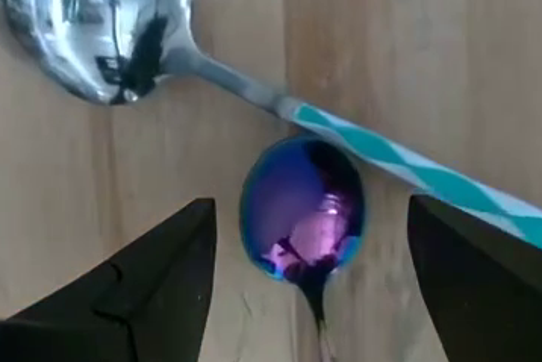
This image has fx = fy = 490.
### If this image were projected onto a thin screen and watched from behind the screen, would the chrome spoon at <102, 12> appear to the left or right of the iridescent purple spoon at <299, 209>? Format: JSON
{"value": "right"}

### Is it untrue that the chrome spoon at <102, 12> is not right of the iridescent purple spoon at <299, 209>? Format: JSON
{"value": "no"}

